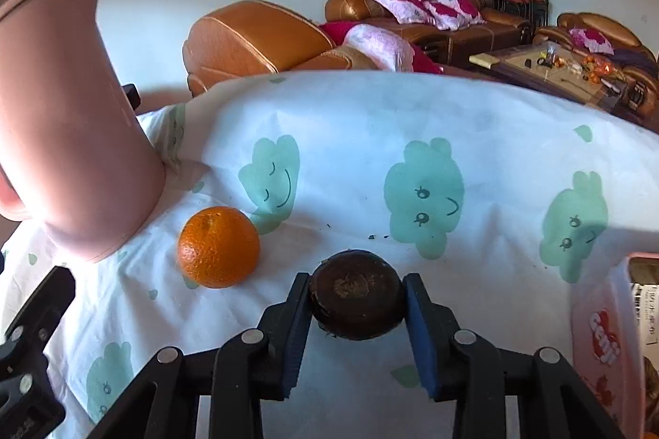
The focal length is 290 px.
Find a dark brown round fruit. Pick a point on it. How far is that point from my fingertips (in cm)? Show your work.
Where the fingertips would meet: pixel (358, 286), depth ≈ 12.9 cm
Dark brown round fruit: pixel (356, 289), depth ≈ 10.5 cm
Forward = object depth - fingertip depth = 10.5 - 12.9 = -2.4 cm
Right of the fingertips ≈ -0.1 cm
Down from the fingertips ≈ -0.6 cm
Distance = √(forward² + right² + down²) = √((-2.4)² + (-0.1)² + (-0.6)²) = 2.5 cm
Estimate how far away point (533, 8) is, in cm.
246.3
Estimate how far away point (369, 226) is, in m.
0.165
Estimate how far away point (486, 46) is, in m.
2.032
